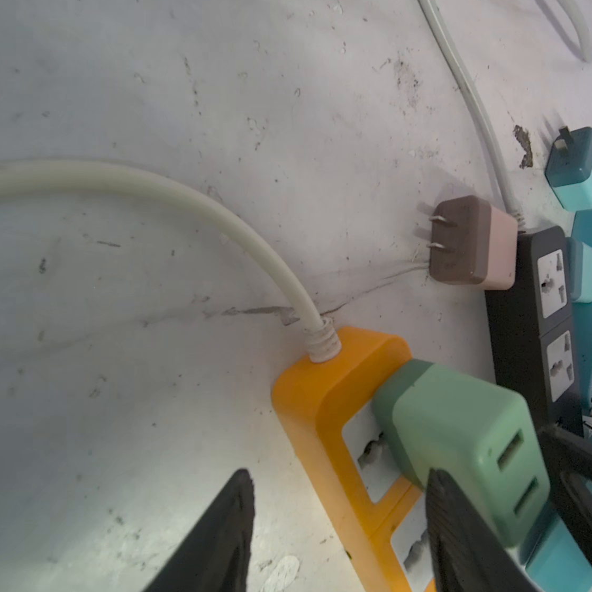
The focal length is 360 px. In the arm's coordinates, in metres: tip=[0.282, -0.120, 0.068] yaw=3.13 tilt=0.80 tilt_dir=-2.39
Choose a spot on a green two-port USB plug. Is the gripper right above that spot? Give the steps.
Green two-port USB plug: at (451, 432)
Where the gripper would land: (260, 438)
Error right in the image ≈ 0.026 m
Error up in the image ≈ 0.013 m
Image right, in the arm's axes = (cos(yaw), sin(yaw)) = (cos(3.13), sin(3.13)) = (-1.000, 0.012)
Image up, in the arm's axes = (-sin(yaw), cos(yaw)) = (-0.012, -1.000)
Move = error right × image right + error up × image up = 0.026 × (-1.000, 0.012) + 0.013 × (-0.012, -1.000) = (-0.026, -0.013) m
Goal = tip + move = (0.282, -0.120) + (-0.026, -0.013) = (0.256, -0.133) m
Distance to move = √((-0.026)² + (-0.013)²) = 0.029 m
Lined up (within 0.02 m)? 0.029 ≥ 0.02, so no
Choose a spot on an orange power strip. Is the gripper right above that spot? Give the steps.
Orange power strip: at (324, 382)
Where the gripper would land: (260, 438)
Error right in the image ≈ 0.012 m
Error up in the image ≈ 0.022 m
Image right, in the arm's axes = (cos(yaw), sin(yaw)) = (cos(3.13), sin(3.13)) = (-1.000, 0.012)
Image up, in the arm's axes = (-sin(yaw), cos(yaw)) = (-0.012, -1.000)
Move = error right × image right + error up × image up = 0.012 × (-1.000, 0.012) + 0.022 × (-0.012, -1.000) = (-0.012, -0.022) m
Goal = tip + move = (0.282, -0.120) + (-0.012, -0.022) = (0.270, -0.142) m
Distance to move = √((-0.012)² + (-0.022)²) = 0.025 m
Lined up (within 0.02 m)? 0.025 ≥ 0.02, so no
